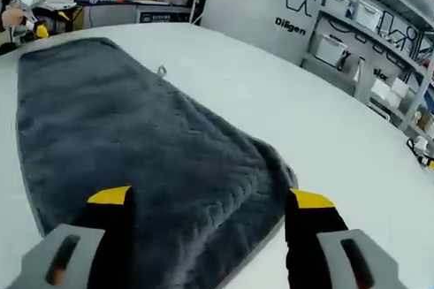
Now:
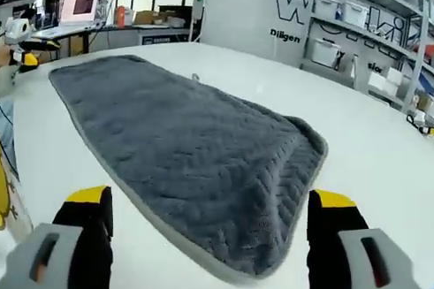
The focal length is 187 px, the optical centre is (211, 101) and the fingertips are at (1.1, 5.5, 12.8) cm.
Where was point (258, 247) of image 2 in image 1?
out of view
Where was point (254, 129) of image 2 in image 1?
[201, 159]
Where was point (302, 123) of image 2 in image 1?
[273, 155]
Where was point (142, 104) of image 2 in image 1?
[86, 107]
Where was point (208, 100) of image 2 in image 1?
[160, 107]
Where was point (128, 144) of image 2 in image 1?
[46, 165]
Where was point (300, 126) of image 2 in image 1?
[269, 160]
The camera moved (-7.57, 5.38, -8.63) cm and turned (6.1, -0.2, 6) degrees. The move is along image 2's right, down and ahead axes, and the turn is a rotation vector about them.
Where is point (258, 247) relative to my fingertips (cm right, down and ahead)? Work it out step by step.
In image 1: out of view, so can't triangulate
Estimated depth ≈ 12.1 cm
Right of the camera ≈ 4.1 cm
Down from the camera ≈ 12.6 cm
From the fingertips = (right, down, depth) − fingertips = (4.1, 12.6, 12.1) − (1.1, 5.5, 12.8) = (3.0, 7.1, -0.7) cm
Would closing now pinch that exact spot? no
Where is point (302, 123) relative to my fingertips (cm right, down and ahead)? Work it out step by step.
In image 1: (273, 155)
Lens distortion: large, but it mostly cancels out here
With the camera's turn undone = (273, 155) rotated by (-6.1, 0.2, -6) degrees = (283, 170)
Disparity in y = 170 − 123 = 47 px
Pixels from centre = 170 − 101 = 69 px
Depth = (focal length × move down − pixels from centre × move ahead) / disparity = (187 × 5.38 − 69 × (-8.63)) / 47 = (1006.06 − (-595.47)) / 47 = 1601.53 / 47 = 34.1 cm
Right of the camera ≈ 18.4 cm
Down from the camera ≈ 4.3 cm
From the fingertips = (right, down, depth) − fingertips = (18.4, 4.3, 34.1) − (1.1, 5.5, 12.8) = (17.3, -1.2, 21.3) cm
Would closing now pinch that exact spot? no
